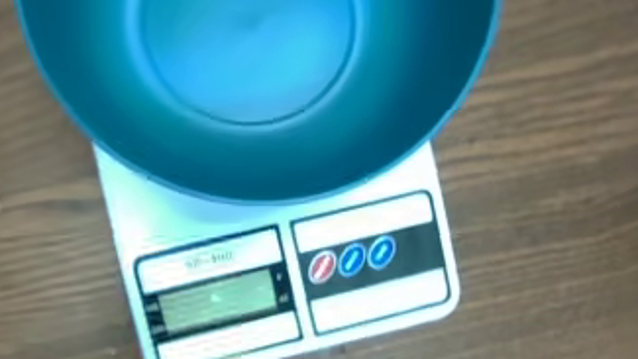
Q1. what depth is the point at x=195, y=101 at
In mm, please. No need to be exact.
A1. roughly 280 millimeters

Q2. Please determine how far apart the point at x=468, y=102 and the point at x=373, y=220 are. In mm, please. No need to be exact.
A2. roughly 84 millimeters

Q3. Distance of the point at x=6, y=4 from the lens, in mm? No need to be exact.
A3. roughly 302 millimeters

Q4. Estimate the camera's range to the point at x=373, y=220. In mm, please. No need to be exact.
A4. roughly 303 millimeters

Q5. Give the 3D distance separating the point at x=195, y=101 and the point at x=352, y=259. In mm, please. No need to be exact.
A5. roughly 103 millimeters

